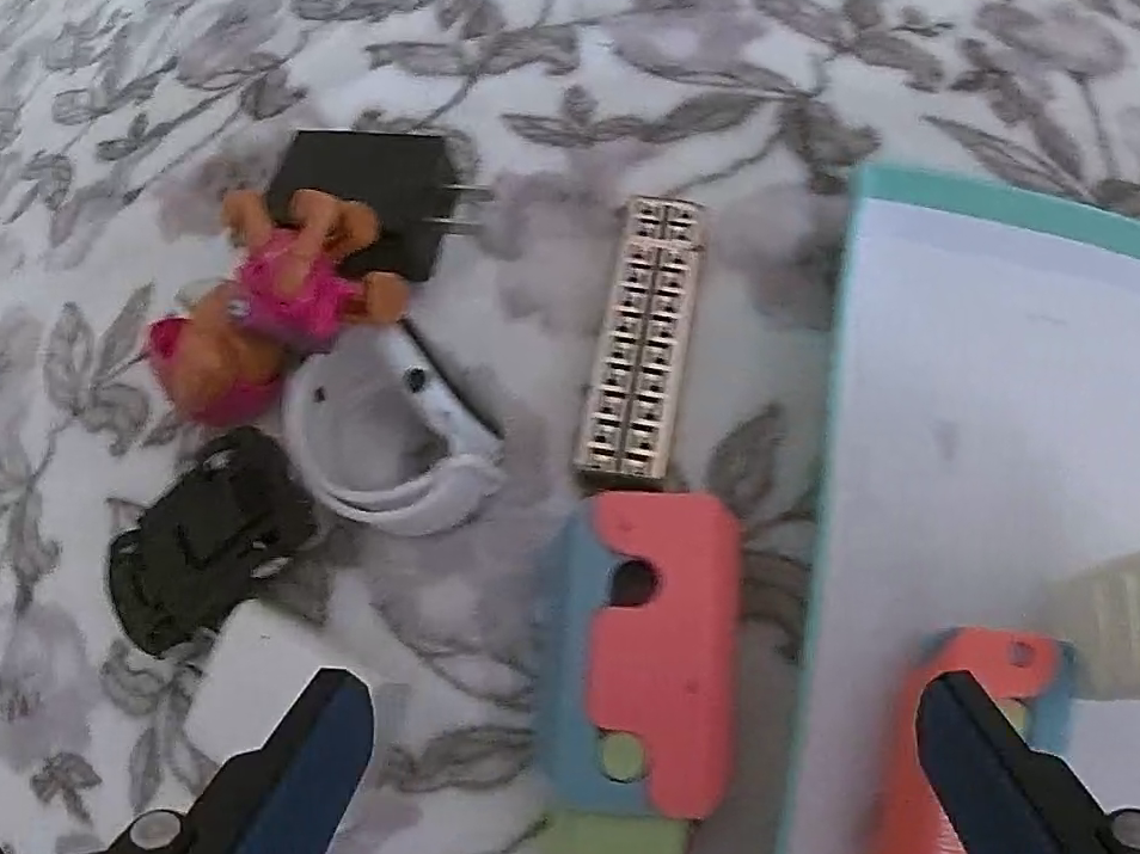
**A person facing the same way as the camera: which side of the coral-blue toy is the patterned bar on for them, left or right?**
Left.

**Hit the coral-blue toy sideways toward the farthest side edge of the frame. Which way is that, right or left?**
Left.

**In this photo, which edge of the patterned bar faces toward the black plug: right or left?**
Left.

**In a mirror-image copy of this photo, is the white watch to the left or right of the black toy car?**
Left.

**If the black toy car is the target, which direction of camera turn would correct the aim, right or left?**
Left.

